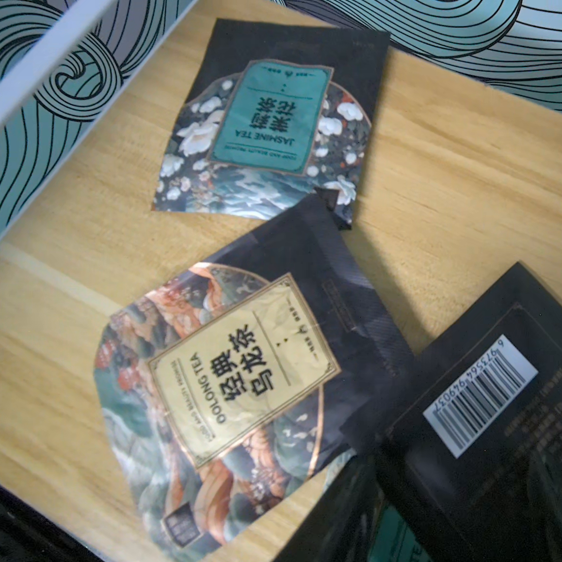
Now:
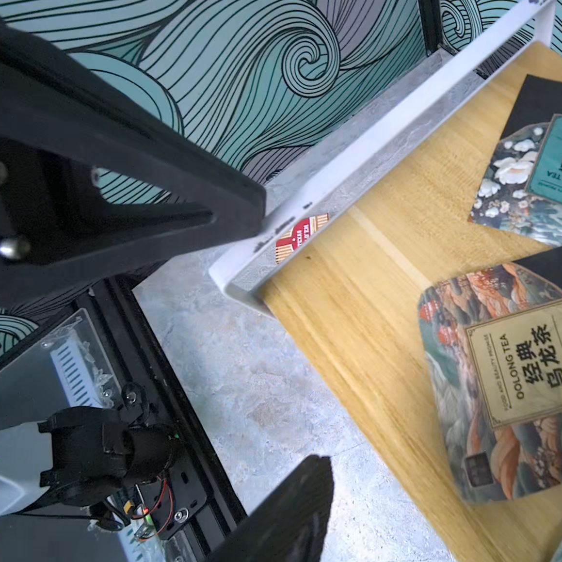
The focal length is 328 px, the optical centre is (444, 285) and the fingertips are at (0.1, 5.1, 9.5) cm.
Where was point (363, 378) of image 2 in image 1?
[45, 454]
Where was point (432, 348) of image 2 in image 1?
[113, 400]
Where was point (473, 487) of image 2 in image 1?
[182, 547]
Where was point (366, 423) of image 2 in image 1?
[57, 506]
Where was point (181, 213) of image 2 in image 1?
out of view
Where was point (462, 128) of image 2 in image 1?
[137, 105]
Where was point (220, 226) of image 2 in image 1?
out of view
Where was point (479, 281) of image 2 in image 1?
[166, 298]
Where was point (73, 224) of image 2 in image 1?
out of view
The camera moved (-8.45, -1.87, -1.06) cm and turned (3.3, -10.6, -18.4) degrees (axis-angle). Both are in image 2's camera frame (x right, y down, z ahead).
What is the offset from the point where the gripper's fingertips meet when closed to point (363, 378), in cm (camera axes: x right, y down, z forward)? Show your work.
In image 1: (45, 454)
Lens distortion: small
Without the rotation = (45, 454) rotated by (-3.3, 10.6, 18.4) degrees = (136, 339)
Parallax in x = 136 − 363 = -227 px
Pixels from centre = 136 − 444 = -308 px
Depth = (focal length × move right − pixels from centre × move ahead) / parallax = (328 × (-8.45) − (-308) × (-1.06)) / (-227) = (-2771.6 − 326.48) / (-227) = -3098.08 / (-227) = 13.6 cm
Right of the camera ≈ -3.4 cm
Down from the camera ≈ 3.7 cm
Offset = (right, down, depth) − fingertips = (-3.4, 3.7, 13.6) − (0.1, 5.1, 9.5) = (-3.5, -1.4, 4.1) cm
Between the fingers? no
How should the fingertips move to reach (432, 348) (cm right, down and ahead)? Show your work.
In image 1: (113, 400)
Lens distortion: small
Without the rotation = (113, 400) rotated by (-3.3, 10.6, 18.4) degrees = (196, 315)
Parallax in x = 196 − 432 = -236 px
Pixels from centre = 196 − 444 = -248 px
Depth = (focal length × move right − pixels from centre × move ahead) / parallax = (328 × (-8.45) − (-248) × (-1.06)) / (-236) = (-2771.6 − 262.88) / (-236) = -3034.48 / (-236) = 12.9 cm
Right of the camera ≈ -0.5 cm
Down from the camera ≈ 2.3 cm
Offset = (right, down, depth) − fingertips = (-0.5, 2.3, 12.9) − (0.1, 5.1, 9.5) = (-0.6, -2.8, 3.4) cm
Between the fingers? no
